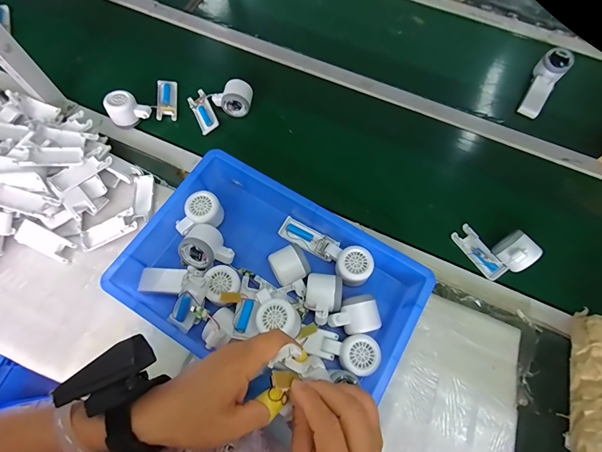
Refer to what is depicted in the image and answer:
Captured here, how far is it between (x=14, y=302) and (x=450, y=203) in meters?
0.873

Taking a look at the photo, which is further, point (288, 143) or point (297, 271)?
point (288, 143)

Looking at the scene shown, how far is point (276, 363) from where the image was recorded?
0.945 ft

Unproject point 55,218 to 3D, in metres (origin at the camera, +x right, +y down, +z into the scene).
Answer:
(-0.429, -0.013, 0.591)

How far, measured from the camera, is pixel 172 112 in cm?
71.5

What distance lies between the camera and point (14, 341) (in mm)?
544

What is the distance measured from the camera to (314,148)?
2.833 feet

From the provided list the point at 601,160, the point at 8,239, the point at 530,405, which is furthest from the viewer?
the point at 601,160

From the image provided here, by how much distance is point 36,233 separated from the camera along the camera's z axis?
593 millimetres

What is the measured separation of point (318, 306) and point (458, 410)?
262mm

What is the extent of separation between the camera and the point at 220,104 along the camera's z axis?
71.1 cm

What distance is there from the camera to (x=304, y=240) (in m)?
0.595

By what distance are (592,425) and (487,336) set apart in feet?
0.512

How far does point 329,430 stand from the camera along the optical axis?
9.87 inches

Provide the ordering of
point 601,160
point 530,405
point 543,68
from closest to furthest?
point 530,405 → point 601,160 → point 543,68

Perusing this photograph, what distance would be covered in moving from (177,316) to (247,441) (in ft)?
0.688

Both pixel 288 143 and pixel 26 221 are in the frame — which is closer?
pixel 26 221

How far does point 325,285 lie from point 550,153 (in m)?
0.561

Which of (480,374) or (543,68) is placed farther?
(543,68)

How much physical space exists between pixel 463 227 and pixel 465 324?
17.7 cm

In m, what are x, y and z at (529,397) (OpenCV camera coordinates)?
(0.353, 0.265, 0.521)

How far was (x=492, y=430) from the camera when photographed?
492 mm

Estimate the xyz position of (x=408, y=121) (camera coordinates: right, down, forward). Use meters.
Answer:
(0.262, -0.256, 0.823)
